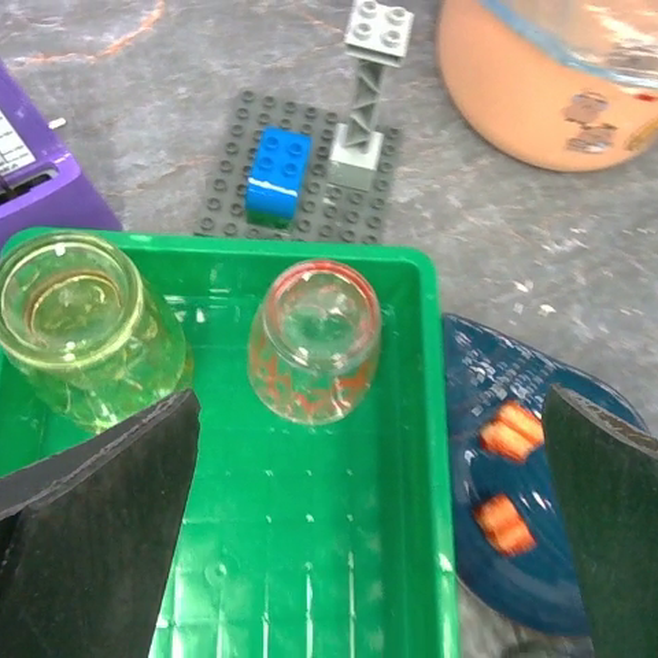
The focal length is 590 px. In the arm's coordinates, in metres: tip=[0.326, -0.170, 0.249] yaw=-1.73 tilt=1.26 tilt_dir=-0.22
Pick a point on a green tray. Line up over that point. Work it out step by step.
Green tray: pixel (315, 565)
Spot straight below the gripper: (308, 500)
Error right in the picture ≈ 0.006 m
Error up in the picture ≈ -0.038 m
Picture right, in the arm's axes = (cos(yaw), sin(yaw)) = (cos(-1.73), sin(-1.73)) = (-0.159, -0.987)
Picture up, in the arm's axes = (-sin(yaw), cos(yaw)) = (0.987, -0.159)
Move = error right × picture right + error up × picture up = 0.006 × (-0.159, -0.987) + (-0.038) × (0.987, -0.159) = (-0.038, 0.000) m
New position = tip + move = (0.326, -0.170) + (-0.038, 0.000) = (0.288, -0.170) m
Length of the move = √((-0.038)² + 0.000²) = 0.038 m
Lined up to begin with (within 0.02 m)? 0.038 ≥ 0.02, so no
